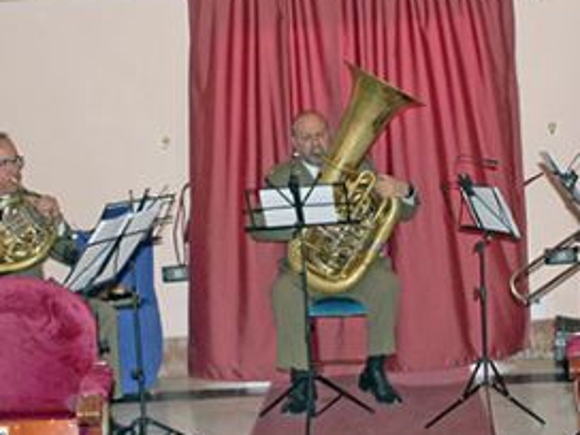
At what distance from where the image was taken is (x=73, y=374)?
3623mm

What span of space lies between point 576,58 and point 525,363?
1688mm

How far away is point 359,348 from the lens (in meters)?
6.33

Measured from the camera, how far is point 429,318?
619cm

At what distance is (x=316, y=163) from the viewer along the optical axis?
5.80 m

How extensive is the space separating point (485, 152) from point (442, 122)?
11.0 inches

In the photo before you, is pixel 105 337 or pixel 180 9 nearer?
pixel 105 337

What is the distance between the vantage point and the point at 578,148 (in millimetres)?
6348

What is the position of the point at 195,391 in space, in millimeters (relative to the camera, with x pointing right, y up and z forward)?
(-505, -925, 6197)

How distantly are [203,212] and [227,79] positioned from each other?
2.37 feet

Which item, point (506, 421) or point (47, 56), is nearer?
point (506, 421)

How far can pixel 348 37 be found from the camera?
6.18 metres

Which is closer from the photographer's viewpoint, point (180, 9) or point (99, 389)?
point (99, 389)

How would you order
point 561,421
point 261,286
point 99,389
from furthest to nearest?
point 261,286 → point 561,421 → point 99,389

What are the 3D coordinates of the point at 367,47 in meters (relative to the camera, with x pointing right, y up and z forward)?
(0.42, 0.91, 6.17)

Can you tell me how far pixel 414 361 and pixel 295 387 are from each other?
0.84 m

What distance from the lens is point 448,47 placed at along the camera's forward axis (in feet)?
20.1

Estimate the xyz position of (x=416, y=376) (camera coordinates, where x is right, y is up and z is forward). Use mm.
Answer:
(677, -847, 6187)

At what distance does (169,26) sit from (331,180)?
164cm

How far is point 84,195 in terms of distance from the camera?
6544mm

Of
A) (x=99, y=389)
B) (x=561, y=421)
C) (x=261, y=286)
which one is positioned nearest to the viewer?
(x=99, y=389)

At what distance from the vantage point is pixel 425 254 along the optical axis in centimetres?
618

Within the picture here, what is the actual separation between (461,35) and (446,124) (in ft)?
1.57
